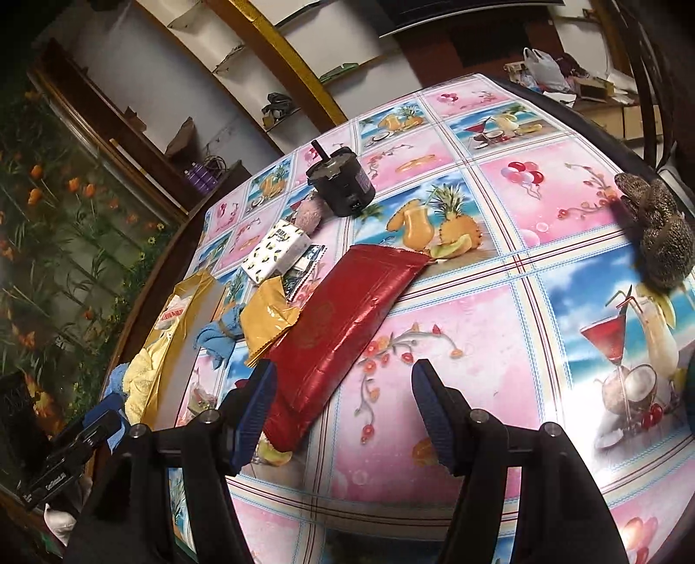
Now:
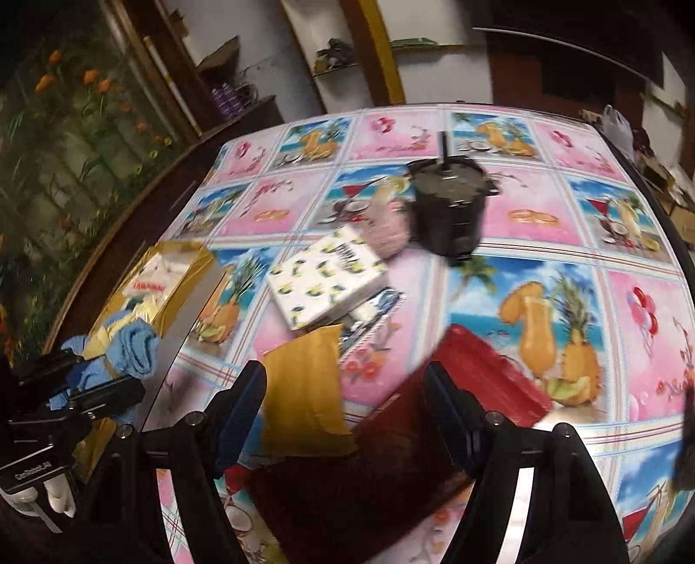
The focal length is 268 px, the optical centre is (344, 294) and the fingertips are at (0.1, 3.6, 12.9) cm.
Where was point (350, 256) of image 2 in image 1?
[282, 233]
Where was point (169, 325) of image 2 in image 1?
[189, 330]
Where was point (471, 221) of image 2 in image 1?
[349, 183]
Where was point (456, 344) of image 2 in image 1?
[353, 252]
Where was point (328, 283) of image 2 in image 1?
[272, 252]
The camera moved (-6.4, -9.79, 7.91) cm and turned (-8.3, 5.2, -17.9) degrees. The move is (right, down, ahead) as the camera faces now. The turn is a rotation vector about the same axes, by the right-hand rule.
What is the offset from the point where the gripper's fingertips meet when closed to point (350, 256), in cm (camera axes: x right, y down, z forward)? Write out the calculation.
In image 1: (282, 233)
Lens distortion: small
With the camera's turn undone = (282, 233) rotated by (8.3, -5.2, 17.9) degrees = (282, 167)
Parallax in y = 167 − 256 = -89 px
Pixels from centre = 167 − 294 = -127 px
Depth = (focal length × move down − pixels from centre × move ahead) ÷ parallax = (268 × (-9.79) − (-127) × 7.91) ÷ (-89) = (-2623.72 − (-1004.57)) ÷ (-89) = -1619.15 ÷ (-89) = 18.2 cm
Right of the camera = (x − centre x) × depth ÷ focal length = (350 − 344) × 18.2 ÷ 268 = 0.4 cm
Down from the camera = (y − centre y) × depth ÷ focal length = (256 − 294) × 18.2 ÷ 268 = -2.6 cm
From the fingertips = (right, down, depth) − fingertips = (0.4, -2.6, 18.2) − (0.1, 3.6, 12.9) = (0.3, -6.2, 5.3) cm
Between the fingers? no
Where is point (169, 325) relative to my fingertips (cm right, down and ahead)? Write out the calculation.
In image 1: (189, 330)
Lens distortion: too large to triangulate
Depth ≈ 21.1 cm
Right of the camera ≈ -16.3 cm
Down from the camera ≈ 2.9 cm
From the fingertips = (right, down, depth) − fingertips = (-16.3, 2.9, 21.1) − (0.1, 3.6, 12.9) = (-16.4, -0.7, 8.2) cm
Between the fingers? no
